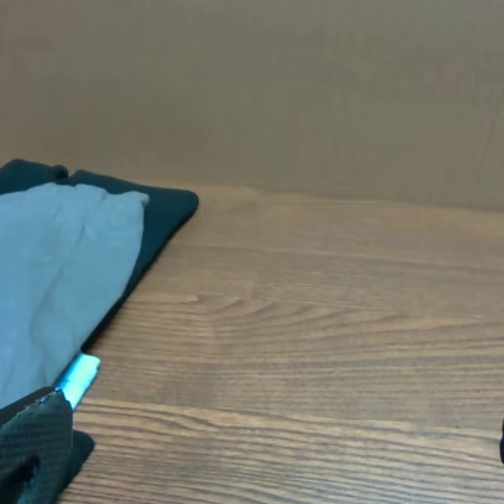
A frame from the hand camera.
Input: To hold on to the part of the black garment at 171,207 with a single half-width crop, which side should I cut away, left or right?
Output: right
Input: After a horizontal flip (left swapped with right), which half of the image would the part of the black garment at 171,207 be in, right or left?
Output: right
